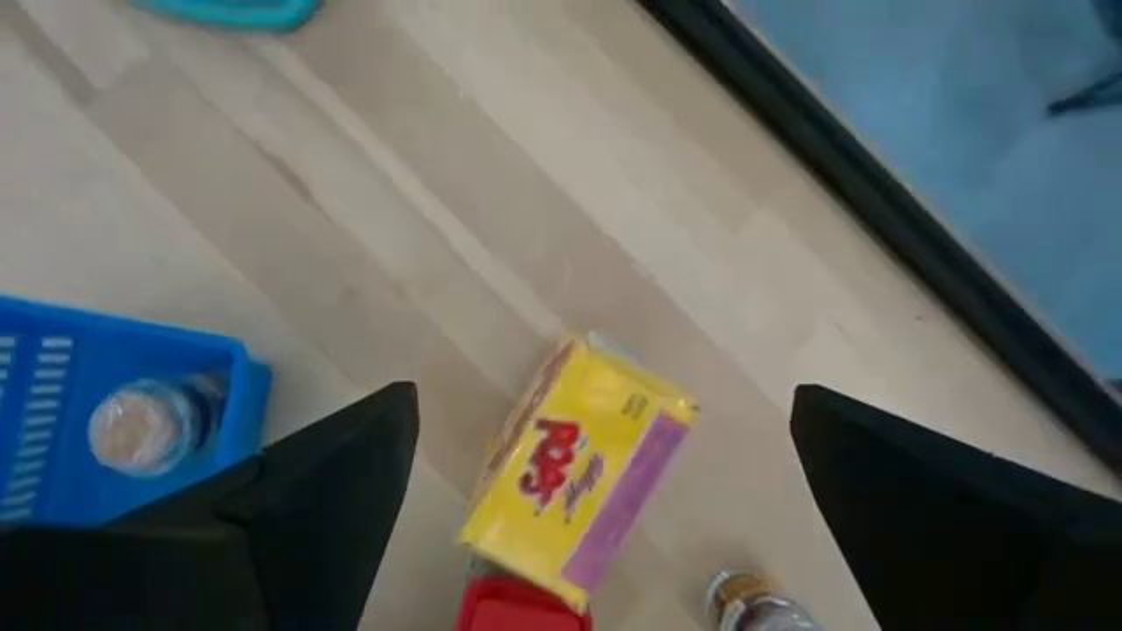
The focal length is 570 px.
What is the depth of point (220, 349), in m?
0.221
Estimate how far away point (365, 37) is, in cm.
28.7
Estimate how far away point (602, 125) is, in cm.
29.2
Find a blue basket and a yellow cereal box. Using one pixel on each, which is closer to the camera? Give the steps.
Blue basket: at (76, 353), depth: about 26.3 cm
Yellow cereal box: at (598, 423), depth: about 16.0 cm
Compare the depths: 16.0 < 26.3
Answer: yellow cereal box
